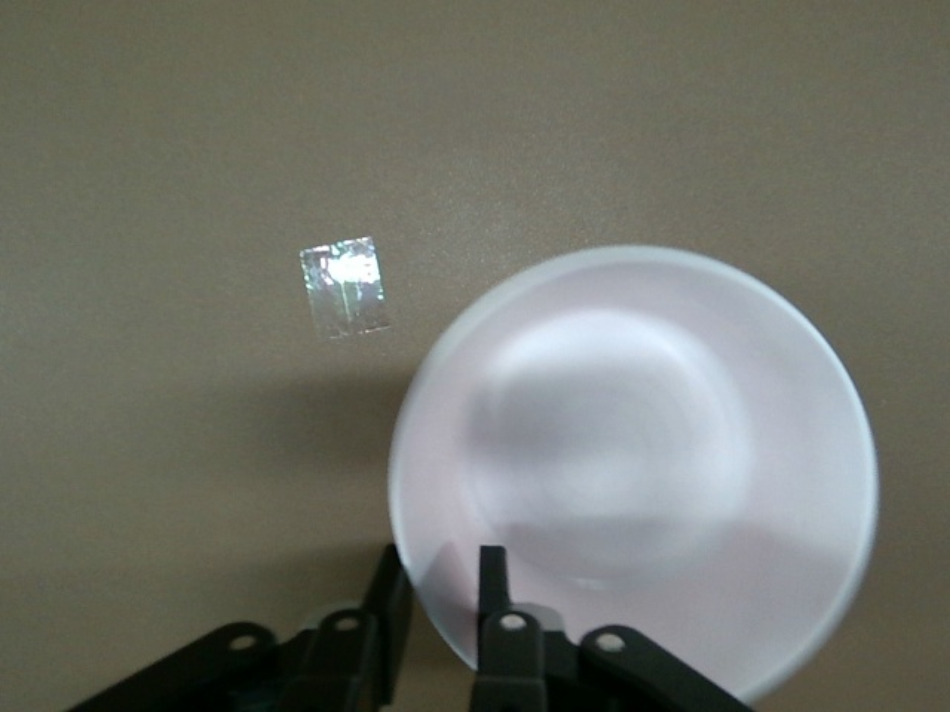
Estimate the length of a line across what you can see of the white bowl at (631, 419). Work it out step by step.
True span ~ 12.5 cm
Opposite edges: (395, 435), (876, 495)
Apparent span = sqrt((876 - 395)**2 + (495 - 435)**2) = 485 px
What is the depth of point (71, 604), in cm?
18.9
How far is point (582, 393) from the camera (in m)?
0.17
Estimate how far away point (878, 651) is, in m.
0.19
